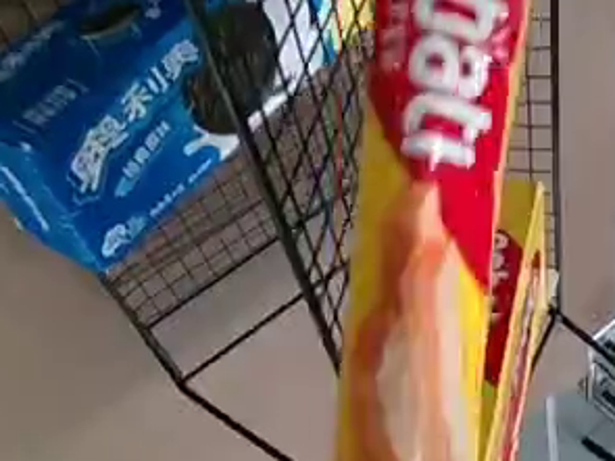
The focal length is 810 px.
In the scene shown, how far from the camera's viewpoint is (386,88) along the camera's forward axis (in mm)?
130

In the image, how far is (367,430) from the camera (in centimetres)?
12.8

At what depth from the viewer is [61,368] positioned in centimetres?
47.9

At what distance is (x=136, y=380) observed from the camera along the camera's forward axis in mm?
516

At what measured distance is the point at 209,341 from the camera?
532 mm

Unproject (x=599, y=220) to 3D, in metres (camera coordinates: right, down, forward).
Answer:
(0.272, -0.011, 0.726)

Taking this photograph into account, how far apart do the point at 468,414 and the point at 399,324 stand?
0.064 feet

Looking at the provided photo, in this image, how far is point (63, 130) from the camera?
0.891 feet

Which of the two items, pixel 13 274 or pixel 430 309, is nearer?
pixel 430 309

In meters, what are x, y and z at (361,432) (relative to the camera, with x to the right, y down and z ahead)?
(0.009, 0.033, 0.128)

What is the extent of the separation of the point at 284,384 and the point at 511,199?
1.027ft

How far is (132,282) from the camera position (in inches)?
18.54

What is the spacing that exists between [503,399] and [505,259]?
55 mm

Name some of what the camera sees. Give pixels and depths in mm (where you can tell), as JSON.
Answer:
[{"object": "rack", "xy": [226, 107]}, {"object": "yellow packet", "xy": [420, 299], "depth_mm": 127}]

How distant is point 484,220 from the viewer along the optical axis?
132 millimetres

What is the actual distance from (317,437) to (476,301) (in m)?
0.56

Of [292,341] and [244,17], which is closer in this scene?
[244,17]

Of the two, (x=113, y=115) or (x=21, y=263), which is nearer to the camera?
(x=113, y=115)
